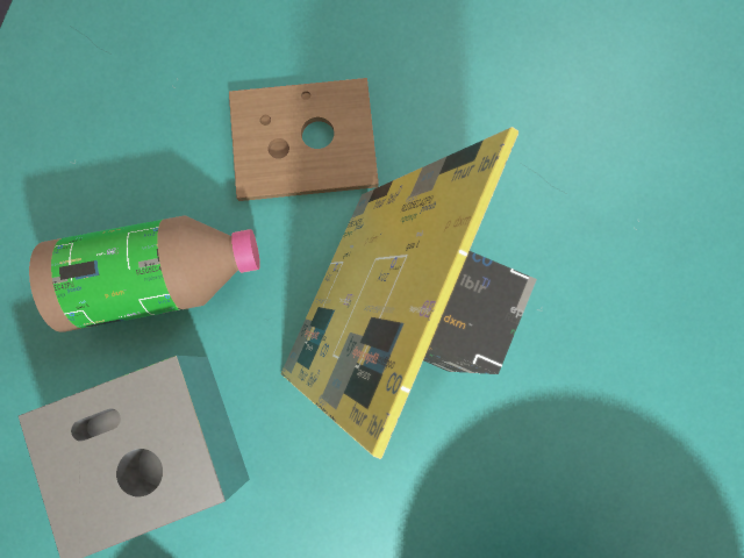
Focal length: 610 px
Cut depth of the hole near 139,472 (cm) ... 3.7 cm
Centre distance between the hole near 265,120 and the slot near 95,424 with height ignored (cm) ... 24.8 cm
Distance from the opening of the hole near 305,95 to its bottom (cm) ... 0.4 cm
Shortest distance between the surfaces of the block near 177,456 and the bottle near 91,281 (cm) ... 3.5 cm
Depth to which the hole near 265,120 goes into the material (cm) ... 0.4 cm
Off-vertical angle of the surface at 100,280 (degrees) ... 74 deg
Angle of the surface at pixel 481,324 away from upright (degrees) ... 90 deg
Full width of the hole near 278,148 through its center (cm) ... 1.7 cm
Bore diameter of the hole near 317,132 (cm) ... 2.7 cm
